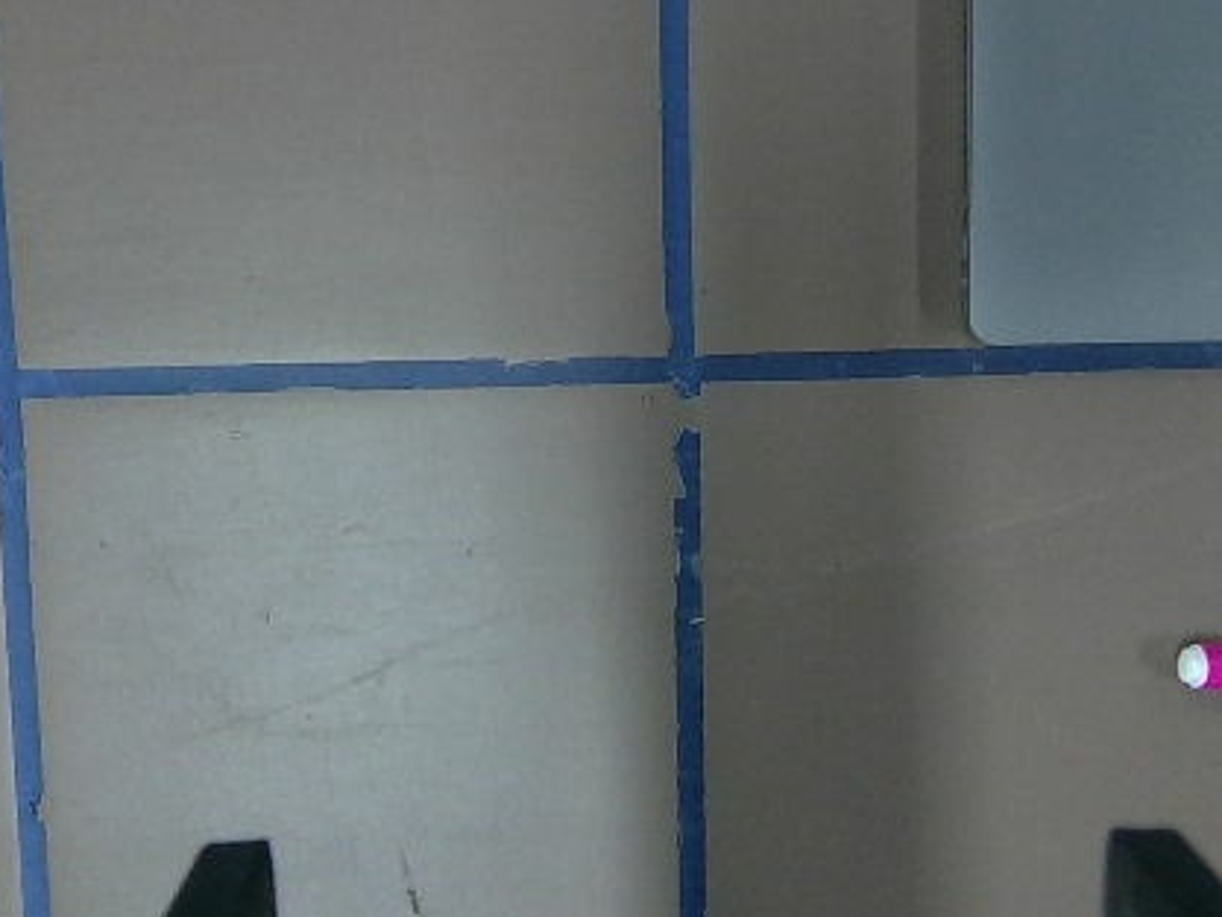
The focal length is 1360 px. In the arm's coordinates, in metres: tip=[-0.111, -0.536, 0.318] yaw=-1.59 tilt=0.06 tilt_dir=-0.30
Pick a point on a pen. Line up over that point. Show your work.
Pen: at (1208, 663)
Where the gripper would land: (605, 485)
Offset right in the picture: about 0.213 m
Offset up in the picture: about -0.068 m
Picture right, in the arm's axes = (cos(yaw), sin(yaw)) = (cos(-1.59), sin(-1.59)) = (-0.019, -1.000)
Picture up, in the arm's axes = (-sin(yaw), cos(yaw)) = (1.000, -0.019)
Move = offset right * picture right + offset up * picture up = 0.213 * (-0.019, -1.000) + (-0.068) * (1.000, -0.019) = (-0.072, -0.212) m
Target = tip + move = (-0.111, -0.536) + (-0.072, -0.212) = (-0.183, -0.748) m
Length of the move = sqrt((-0.072)^2 + (-0.212)^2) = 0.224 m
Already lined up (within 0.02 m)? 0.224 >= 0.02, so no
